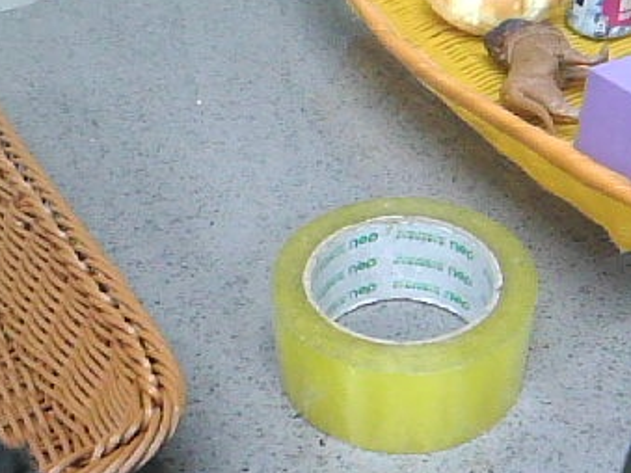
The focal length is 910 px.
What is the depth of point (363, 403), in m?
0.352
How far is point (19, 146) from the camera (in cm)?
41.4
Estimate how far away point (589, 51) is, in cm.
59.5
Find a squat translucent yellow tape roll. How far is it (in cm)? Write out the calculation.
Position in the image: (380, 393)
Opposite edges: (276, 324), (531, 324)
Size in pixels = 531 − 276 = 255 px
True size ≈ 10.0 cm
Depth = focal length × true size / size in pixels = 910 × 10.0 / 255 = 35.7 cm
